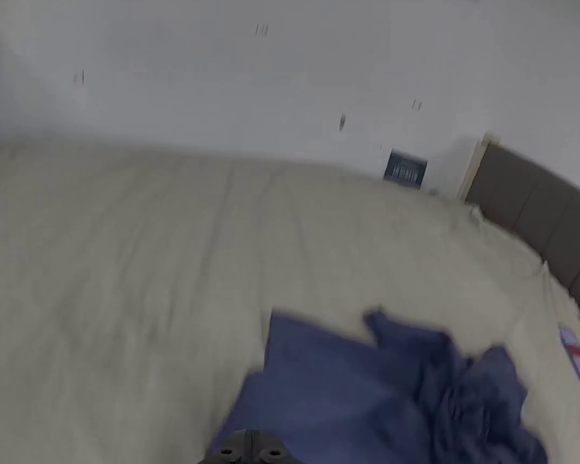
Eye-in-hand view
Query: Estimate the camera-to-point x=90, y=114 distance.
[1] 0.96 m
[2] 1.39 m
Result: [1] 0.96 m
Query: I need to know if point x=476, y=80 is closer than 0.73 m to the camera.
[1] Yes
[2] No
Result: [2] No
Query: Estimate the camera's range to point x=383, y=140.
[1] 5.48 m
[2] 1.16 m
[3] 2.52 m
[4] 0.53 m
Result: [2] 1.16 m
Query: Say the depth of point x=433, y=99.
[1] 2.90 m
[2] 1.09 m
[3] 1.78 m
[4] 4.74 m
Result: [2] 1.09 m
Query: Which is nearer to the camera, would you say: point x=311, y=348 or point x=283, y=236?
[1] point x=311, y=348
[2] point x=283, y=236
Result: [1] point x=311, y=348
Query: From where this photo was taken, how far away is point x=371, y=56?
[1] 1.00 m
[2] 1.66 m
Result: [1] 1.00 m
